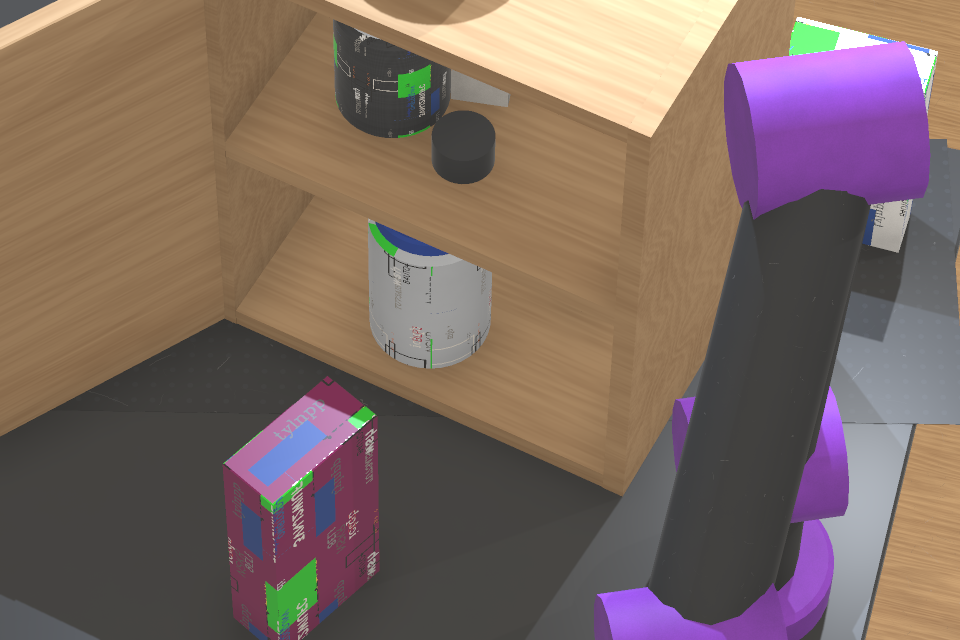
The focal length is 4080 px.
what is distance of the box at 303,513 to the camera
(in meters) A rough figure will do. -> Around 2.5 metres
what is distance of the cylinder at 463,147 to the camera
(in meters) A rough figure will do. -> Around 2.6 metres
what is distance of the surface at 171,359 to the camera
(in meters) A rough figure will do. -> Around 2.7 metres
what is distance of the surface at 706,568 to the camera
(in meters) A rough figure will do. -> Around 2.2 metres
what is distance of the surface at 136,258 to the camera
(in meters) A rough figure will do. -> Around 2.6 metres
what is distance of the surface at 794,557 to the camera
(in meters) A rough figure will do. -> Around 2.6 metres
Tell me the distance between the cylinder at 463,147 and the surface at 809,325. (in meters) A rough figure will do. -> Around 0.5 metres
